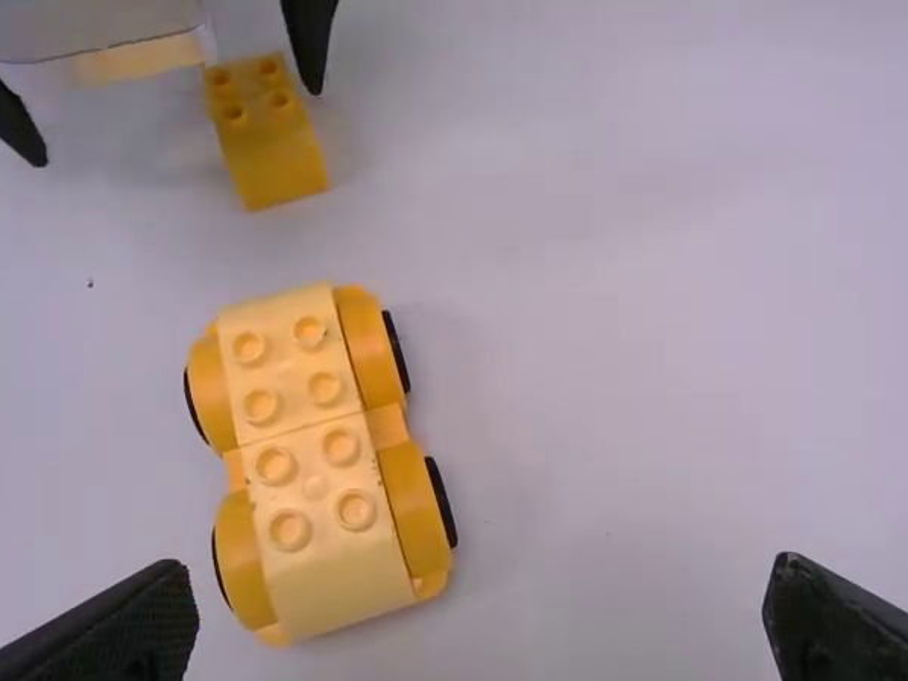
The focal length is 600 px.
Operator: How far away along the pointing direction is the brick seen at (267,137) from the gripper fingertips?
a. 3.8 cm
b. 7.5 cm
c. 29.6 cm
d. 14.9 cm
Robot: d
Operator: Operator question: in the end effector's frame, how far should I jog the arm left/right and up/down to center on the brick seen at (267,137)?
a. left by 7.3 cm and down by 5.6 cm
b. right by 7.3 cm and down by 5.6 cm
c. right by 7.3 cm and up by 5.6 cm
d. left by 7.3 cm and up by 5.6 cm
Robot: d
